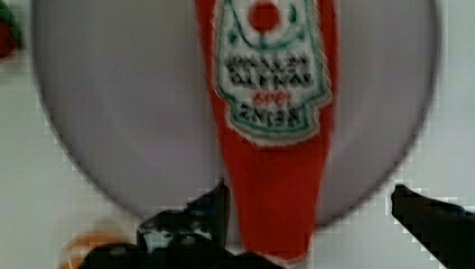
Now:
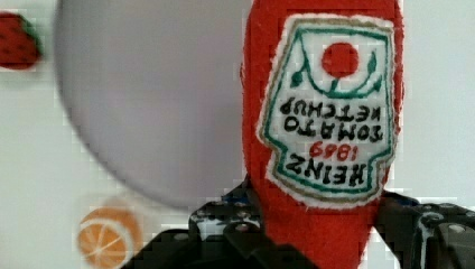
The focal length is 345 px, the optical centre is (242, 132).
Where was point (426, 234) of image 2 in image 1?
on the gripper
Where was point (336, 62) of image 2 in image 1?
moved
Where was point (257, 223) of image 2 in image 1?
on the gripper
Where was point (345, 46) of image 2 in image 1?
moved
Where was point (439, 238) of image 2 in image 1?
on the gripper
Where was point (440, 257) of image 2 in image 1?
on the gripper
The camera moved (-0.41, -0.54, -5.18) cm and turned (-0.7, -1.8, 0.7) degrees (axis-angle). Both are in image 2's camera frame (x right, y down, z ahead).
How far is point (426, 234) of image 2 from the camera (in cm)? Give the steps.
Match in image 1: it moves with the camera, so can't triangulate
Depth ≈ 11.6 cm
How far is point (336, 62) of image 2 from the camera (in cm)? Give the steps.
Match in image 1: it moved, so can't triangulate
Depth ≈ 11.6 cm
